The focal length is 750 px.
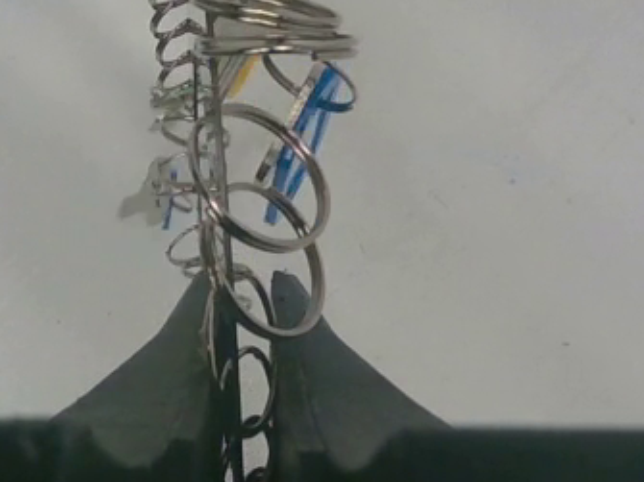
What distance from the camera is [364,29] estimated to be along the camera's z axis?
0.369 m

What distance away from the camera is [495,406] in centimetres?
33.3

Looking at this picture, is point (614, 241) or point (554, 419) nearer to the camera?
point (554, 419)

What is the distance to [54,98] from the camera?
34.0 centimetres

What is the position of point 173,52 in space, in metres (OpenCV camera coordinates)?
(-0.071, -0.091, 0.353)

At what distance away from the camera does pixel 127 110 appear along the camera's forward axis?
34.3cm

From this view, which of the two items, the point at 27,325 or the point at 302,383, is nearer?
the point at 302,383

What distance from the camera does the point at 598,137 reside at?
1.215 ft

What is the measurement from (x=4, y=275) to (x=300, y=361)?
0.850 ft

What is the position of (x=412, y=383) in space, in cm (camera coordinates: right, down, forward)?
(3.8, 6.1, 33.1)

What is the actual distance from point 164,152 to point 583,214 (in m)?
0.197

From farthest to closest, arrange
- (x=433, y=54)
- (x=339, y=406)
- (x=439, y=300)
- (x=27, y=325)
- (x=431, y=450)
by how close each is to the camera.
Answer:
(x=433, y=54)
(x=439, y=300)
(x=27, y=325)
(x=339, y=406)
(x=431, y=450)

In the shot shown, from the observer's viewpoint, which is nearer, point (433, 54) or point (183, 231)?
point (183, 231)

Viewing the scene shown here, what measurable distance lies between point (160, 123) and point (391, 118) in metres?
0.109

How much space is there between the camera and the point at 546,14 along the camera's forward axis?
1.257ft

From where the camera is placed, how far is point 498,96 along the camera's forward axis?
0.369m

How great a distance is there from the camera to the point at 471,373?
335 millimetres

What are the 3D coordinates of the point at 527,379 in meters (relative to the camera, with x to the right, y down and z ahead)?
(0.089, 0.060, 0.338)

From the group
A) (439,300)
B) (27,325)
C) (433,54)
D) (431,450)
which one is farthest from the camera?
(433,54)

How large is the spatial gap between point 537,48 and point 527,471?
373mm

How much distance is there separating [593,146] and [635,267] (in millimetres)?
60

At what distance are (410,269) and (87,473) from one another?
1.020 ft

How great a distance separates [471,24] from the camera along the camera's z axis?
37.7cm
